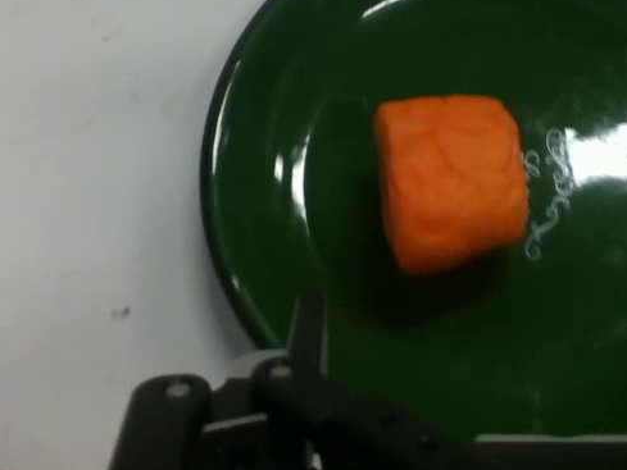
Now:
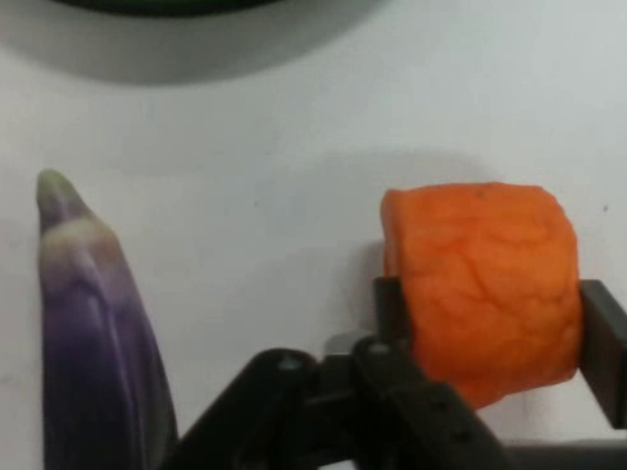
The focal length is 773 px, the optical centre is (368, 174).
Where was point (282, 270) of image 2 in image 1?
out of view
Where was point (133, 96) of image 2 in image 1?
out of view
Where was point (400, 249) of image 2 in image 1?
moved
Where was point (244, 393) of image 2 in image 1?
on the gripper
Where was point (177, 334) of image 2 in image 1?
out of view
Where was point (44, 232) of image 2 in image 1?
out of view
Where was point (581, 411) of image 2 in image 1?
out of view
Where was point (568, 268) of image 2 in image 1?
moved
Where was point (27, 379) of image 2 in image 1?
out of view
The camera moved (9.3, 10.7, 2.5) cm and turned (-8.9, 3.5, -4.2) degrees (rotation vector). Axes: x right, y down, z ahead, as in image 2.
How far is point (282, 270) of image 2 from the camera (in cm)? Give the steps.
In image 1: out of view, so can't triangulate
Depth: about 24.9 cm
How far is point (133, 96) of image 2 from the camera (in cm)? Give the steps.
In image 1: out of view, so can't triangulate
Depth: about 26.4 cm
